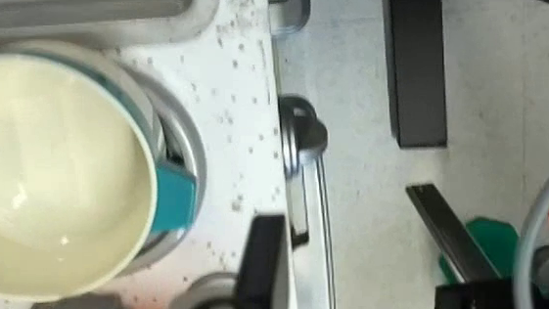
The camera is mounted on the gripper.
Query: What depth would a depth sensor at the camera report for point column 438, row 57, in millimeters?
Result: 938 millimetres
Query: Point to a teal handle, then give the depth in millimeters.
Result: column 176, row 198, 391 millimetres
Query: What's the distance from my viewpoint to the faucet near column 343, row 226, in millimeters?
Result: not in frame
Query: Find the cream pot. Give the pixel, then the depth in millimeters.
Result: column 16, row 180, 397 millimetres
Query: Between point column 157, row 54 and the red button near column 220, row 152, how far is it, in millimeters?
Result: not in the image
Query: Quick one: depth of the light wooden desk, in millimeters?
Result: not in the image
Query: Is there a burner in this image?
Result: yes
